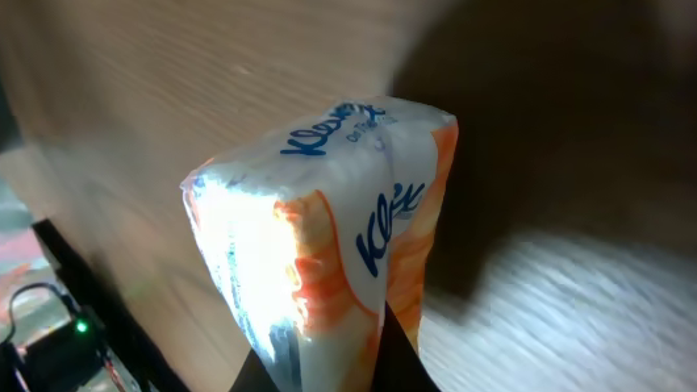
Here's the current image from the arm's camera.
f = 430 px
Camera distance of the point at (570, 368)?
It's roughly 10.0 centimeters from the lens.
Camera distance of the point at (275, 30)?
It's roughly 11.3 centimeters from the lens.
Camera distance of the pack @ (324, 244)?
It's roughly 5.6 centimeters from the lens.
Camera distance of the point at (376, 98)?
It's roughly 9.5 centimeters from the lens.
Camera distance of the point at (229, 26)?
It's roughly 12.5 centimeters from the lens.
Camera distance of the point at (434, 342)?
It's roughly 12.6 centimeters from the lens.
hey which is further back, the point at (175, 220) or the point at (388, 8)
The point at (175, 220) lies farther out.
